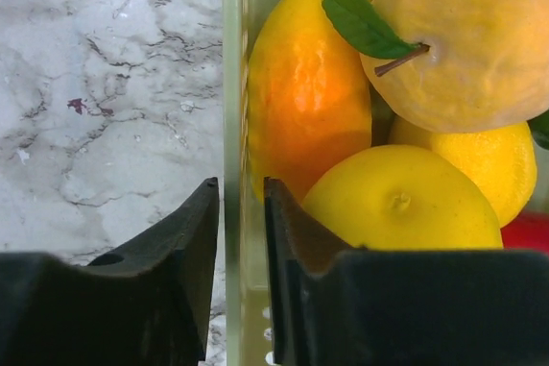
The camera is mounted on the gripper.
Would it be incorrect to say the red apple sits farther from the lens than the lemon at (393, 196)? Answer in JSON.
Answer: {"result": "no"}
A person facing the same way as the camera: which side of the lemon is the dark green fruit at (547, 126) on for them, left or right? Answer in JSON.
Answer: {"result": "right"}
Suppose a depth sensor read the red apple as exactly as far away as the lemon, and the reading for the lemon was accurate. Was the reading for the red apple too low or too high? Answer in JSON.
Answer: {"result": "too low"}
Asked which side of the dark green fruit at (547, 126) the lemon is on, which answer would be a lie, left or right? Answer in JSON.
Answer: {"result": "right"}
Which half of the photo would you search to find the red apple, right or left? Answer in JSON.
Answer: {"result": "right"}
Reading the image line by line, starting at the top like a page of text, which of the lemon or the dark green fruit at (547, 126) comes later? Answer in JSON.
Answer: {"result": "the lemon"}
